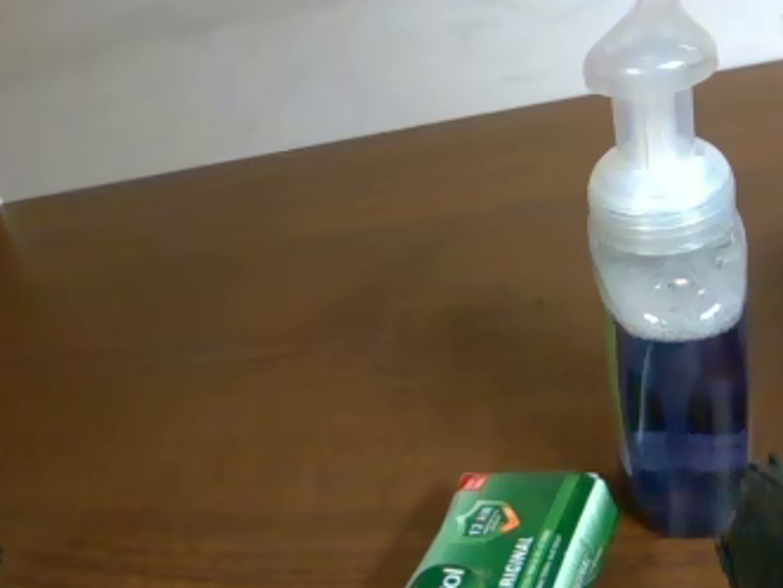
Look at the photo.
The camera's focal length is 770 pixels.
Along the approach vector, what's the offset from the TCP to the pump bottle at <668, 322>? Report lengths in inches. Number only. 5
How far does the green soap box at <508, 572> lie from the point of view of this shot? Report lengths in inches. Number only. 9
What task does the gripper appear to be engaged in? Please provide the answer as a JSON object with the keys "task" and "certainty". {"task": "approaching or handling toiletry items on a wooden surface", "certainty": "low"}
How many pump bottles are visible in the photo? One pump bottle.
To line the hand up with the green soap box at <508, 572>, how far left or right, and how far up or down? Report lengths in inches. 2 to the right, 5 down
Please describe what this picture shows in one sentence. A clear pump bottle containing foamy, dark blue liquid stands on a brown wooden surface near a green package, with a pale wall behind them.
